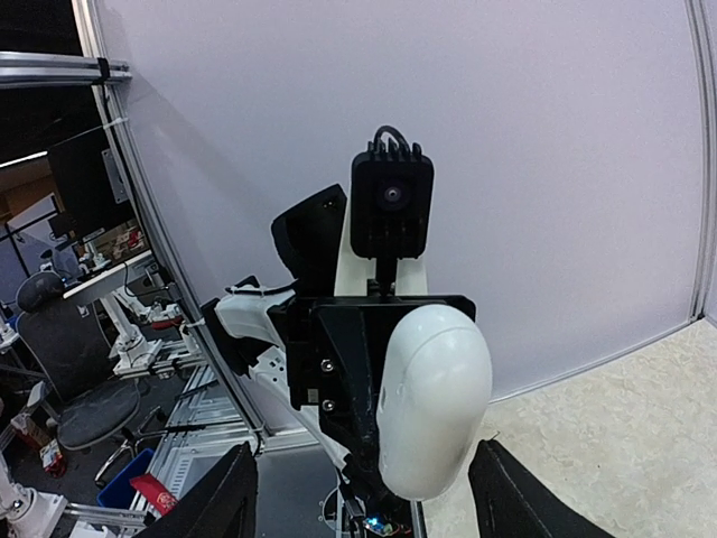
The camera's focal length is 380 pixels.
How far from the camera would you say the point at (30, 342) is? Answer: ~148.5 centimetres
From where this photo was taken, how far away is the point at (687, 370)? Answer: ~52.0 centimetres
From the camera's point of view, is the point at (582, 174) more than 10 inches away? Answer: yes
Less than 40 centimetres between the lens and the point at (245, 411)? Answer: no
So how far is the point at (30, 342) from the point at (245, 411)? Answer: ~172.2 centimetres
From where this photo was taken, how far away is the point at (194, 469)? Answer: ~67.3 centimetres
